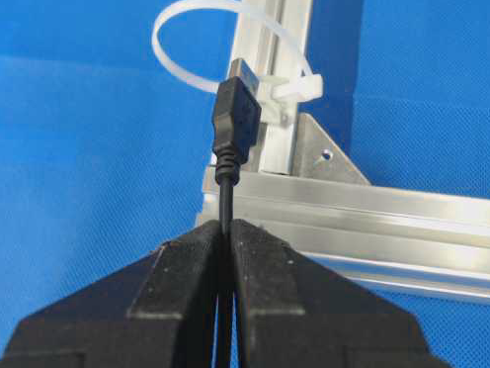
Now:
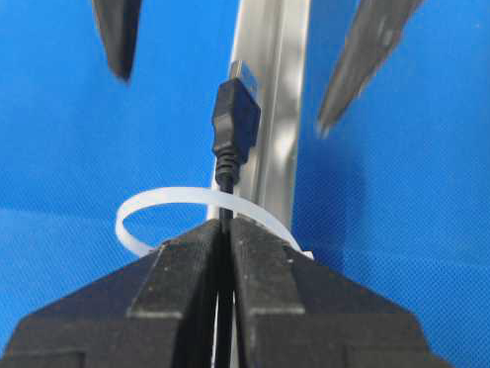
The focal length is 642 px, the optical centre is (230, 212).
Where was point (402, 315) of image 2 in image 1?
on the gripper
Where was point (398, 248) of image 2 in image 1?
[407, 93]
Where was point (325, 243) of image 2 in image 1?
[339, 90]
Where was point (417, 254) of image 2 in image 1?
[424, 98]
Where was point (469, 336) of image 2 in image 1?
[469, 166]
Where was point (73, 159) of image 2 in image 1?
[111, 22]
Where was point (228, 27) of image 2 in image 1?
out of view
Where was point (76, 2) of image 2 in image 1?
out of view
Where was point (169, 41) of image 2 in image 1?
out of view
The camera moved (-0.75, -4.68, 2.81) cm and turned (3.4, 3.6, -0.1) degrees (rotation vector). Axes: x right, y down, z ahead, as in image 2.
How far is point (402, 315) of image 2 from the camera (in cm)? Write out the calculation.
Same point in image 1: it moves with the camera, so can't triangulate
Depth ≈ 8.7 cm
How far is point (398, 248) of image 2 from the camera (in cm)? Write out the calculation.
Same point in image 1: (407, 93)
Lens distortion: small
With the camera's turn undone = (407, 93) rotated by (-3.4, -3.6, 0.1) degrees = (363, 134)
Parallax in y = 134 - 248 = -114 px
Pixels from centre = 134 - 212 = -78 px
Depth = (focal length · move down - pixels from centre · move ahead) / parallax = (642 · (-4.68) - (-78) · 2.81) / (-114) = (-3004.56 - (-219.18)) / (-114) = -2785.38 / (-114) = 24.4 cm
